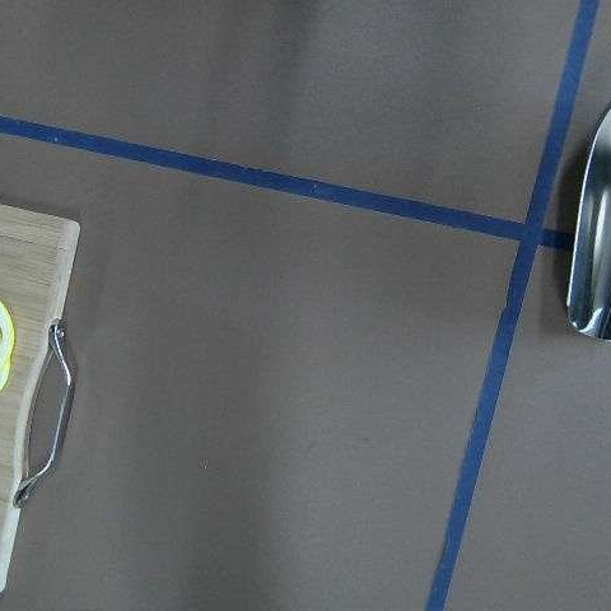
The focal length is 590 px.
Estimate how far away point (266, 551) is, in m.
0.362
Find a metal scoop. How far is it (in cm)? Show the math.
Pixel: (603, 261)
Endpoints: (602, 121), (602, 337)
Span in the image = 337 - 121 = 216 px
Actual span: about 11.7 cm
Depth = focal length * actual span / span in the image = 590 * 11.7 / 216 = 32.0 cm
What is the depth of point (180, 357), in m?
0.364
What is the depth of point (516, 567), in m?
0.346
